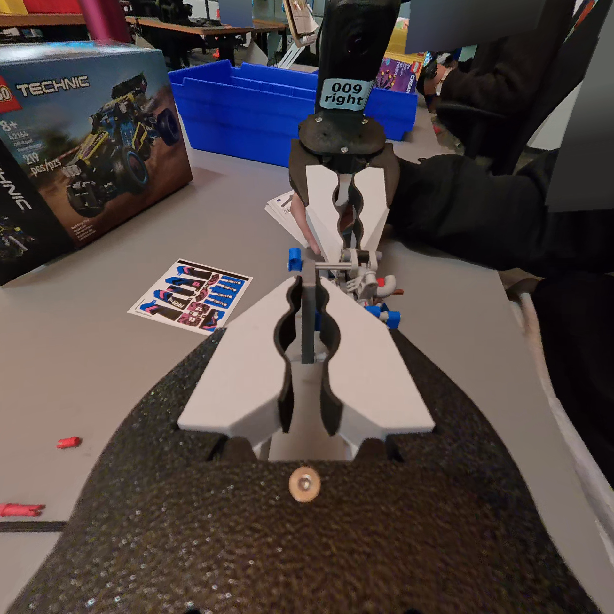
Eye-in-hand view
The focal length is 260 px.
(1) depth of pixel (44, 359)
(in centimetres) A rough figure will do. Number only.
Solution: 19
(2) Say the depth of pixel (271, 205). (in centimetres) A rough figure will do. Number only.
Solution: 37
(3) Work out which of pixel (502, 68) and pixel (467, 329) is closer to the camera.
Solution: pixel (467, 329)
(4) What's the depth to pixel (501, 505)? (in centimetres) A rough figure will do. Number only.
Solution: 5
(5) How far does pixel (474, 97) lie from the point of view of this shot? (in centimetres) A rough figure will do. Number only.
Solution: 86
